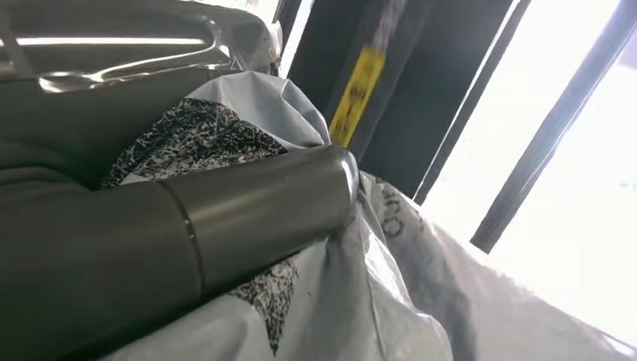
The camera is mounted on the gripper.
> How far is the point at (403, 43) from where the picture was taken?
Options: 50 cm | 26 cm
26 cm
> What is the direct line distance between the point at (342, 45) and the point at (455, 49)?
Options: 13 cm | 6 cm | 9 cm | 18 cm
9 cm
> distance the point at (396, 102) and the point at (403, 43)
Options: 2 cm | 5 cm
5 cm
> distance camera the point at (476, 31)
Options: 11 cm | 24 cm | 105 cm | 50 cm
24 cm
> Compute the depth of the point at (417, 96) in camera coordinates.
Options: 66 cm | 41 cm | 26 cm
26 cm
